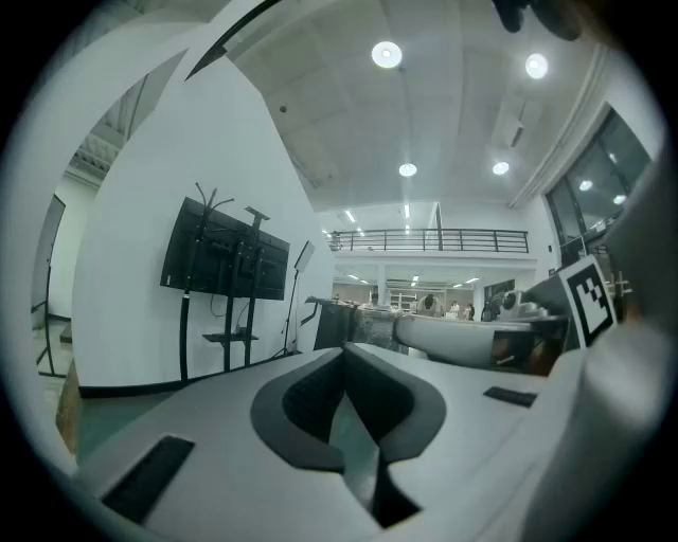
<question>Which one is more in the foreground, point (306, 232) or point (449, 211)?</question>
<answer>Looks like point (306, 232).</answer>
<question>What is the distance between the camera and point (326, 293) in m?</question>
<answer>Close to 3.47 metres.</answer>
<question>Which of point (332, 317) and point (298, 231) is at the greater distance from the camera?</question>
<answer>Point (298, 231) is the more distant one.</answer>
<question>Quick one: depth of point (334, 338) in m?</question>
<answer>2.01 metres or so.</answer>
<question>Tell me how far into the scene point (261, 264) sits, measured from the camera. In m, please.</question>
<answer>1.33 metres from the camera.</answer>
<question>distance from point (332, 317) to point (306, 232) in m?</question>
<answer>1.48 metres</answer>
